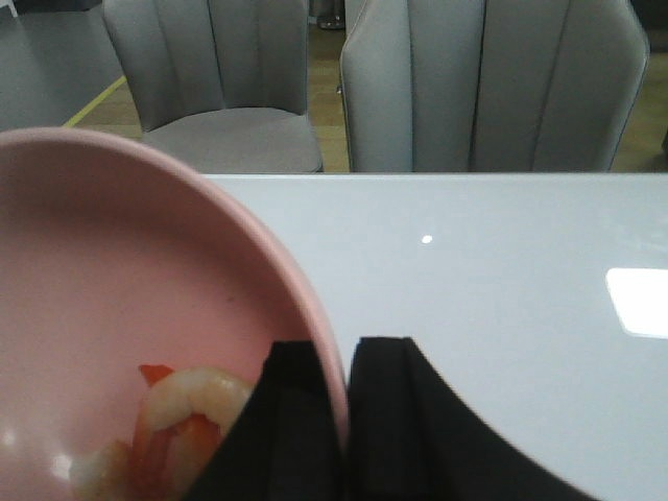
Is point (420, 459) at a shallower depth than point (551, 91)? yes
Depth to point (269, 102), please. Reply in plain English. The camera sees point (269, 102) at a depth of 145.1 centimeters.
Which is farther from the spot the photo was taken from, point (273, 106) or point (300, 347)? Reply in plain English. Comparing how far point (273, 106) and point (300, 347) are from the camera, the farther is point (273, 106).
